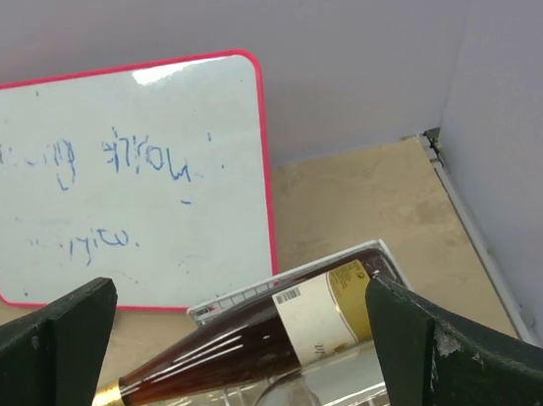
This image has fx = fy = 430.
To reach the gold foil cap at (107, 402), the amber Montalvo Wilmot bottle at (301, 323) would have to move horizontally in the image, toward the left.
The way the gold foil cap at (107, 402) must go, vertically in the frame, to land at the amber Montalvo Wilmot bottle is up.
